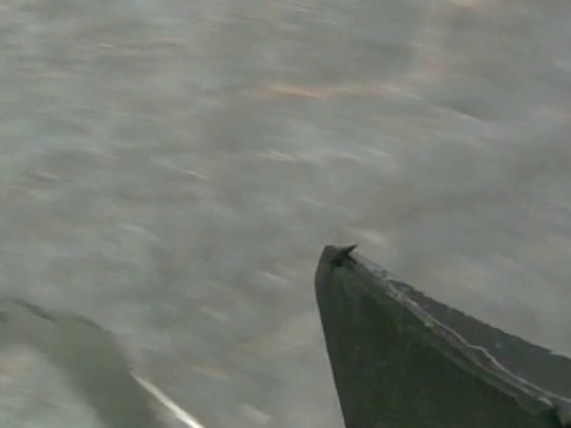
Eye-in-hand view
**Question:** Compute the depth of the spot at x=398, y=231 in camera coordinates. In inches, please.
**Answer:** 11.9

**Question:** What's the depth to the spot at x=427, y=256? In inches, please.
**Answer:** 11.9

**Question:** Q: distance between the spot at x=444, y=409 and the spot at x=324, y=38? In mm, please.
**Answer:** 244

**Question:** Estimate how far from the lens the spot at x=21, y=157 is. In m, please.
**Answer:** 0.285

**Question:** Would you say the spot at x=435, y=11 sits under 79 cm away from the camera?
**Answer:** Yes

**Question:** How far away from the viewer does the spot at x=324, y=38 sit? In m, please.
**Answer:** 0.323

